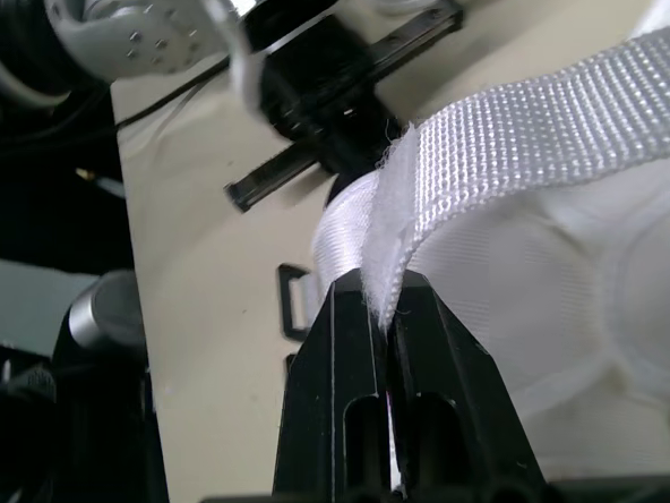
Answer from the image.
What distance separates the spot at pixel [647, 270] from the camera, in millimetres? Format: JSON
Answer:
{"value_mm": 127}
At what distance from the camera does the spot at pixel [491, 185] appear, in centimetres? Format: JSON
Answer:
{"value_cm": 6.6}
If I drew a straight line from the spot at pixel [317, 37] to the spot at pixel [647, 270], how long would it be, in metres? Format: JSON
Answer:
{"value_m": 0.145}
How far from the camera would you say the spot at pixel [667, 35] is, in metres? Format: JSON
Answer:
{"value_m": 0.067}
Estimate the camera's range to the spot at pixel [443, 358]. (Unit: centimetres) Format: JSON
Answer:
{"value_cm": 6.6}
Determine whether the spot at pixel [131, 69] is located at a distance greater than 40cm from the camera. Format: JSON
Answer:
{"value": false}
